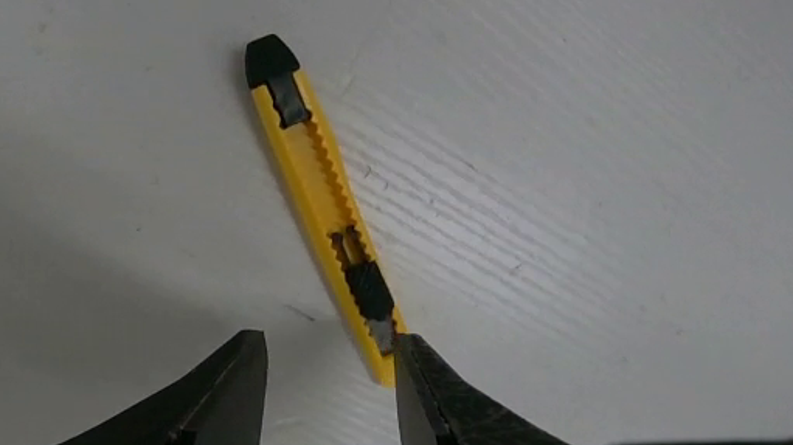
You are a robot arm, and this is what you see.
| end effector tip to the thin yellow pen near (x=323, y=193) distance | 0.041m |
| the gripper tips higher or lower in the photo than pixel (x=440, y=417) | higher |
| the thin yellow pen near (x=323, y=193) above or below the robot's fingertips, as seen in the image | above |
